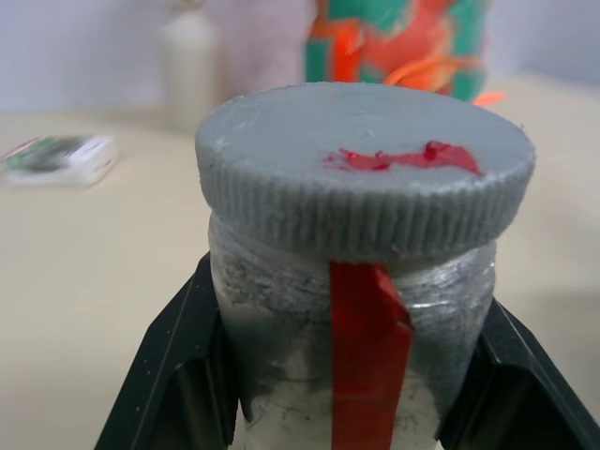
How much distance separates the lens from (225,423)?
2.64 inches

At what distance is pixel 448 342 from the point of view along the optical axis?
0.185ft

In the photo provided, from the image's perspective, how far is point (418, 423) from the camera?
0.062 m

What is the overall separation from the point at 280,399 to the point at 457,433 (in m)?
0.033

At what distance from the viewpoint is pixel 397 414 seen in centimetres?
6.0

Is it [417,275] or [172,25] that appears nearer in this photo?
[417,275]

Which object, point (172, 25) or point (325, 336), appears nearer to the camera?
point (325, 336)

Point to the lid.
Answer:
(365, 168)

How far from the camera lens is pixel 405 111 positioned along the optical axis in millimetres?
66

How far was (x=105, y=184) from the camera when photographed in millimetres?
322

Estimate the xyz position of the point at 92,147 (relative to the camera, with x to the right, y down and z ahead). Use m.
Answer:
(-0.188, -0.072, 0.332)

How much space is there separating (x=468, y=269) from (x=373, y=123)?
28 millimetres

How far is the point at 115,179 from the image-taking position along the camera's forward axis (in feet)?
1.080

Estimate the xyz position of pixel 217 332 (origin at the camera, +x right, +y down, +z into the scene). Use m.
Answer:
(-0.014, 0.018, 0.063)

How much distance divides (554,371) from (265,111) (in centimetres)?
6.4

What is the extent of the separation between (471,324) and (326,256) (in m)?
0.027

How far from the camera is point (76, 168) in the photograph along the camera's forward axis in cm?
31.7
